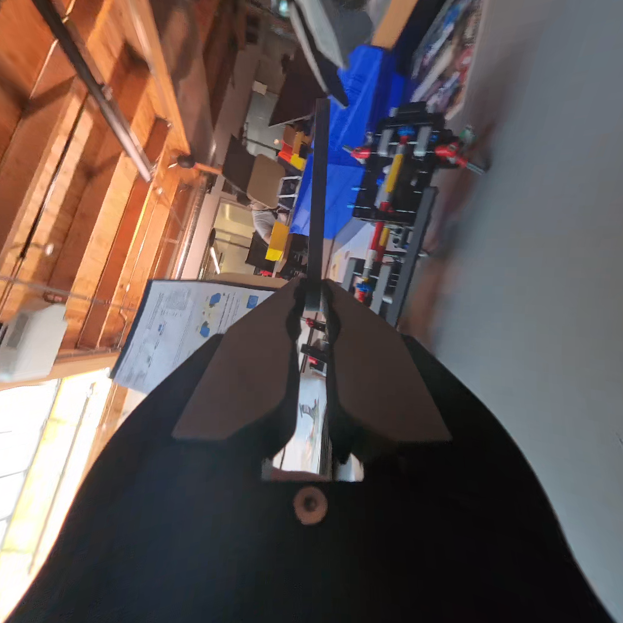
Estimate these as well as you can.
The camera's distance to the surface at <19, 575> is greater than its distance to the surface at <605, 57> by 464.2 cm.
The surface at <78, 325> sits 478.3 cm from the camera.
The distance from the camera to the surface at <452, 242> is 23.1 cm.
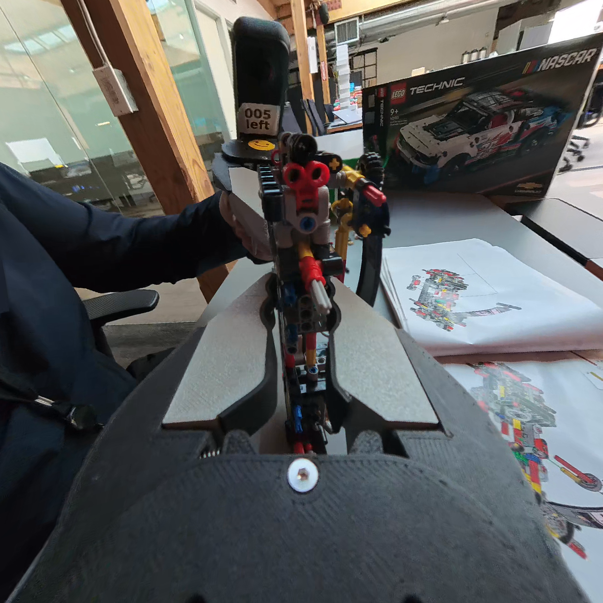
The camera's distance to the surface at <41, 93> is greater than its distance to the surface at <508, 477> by 262.8 cm.
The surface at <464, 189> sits 65.8 cm from the camera.
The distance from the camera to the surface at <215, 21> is 412.7 cm.
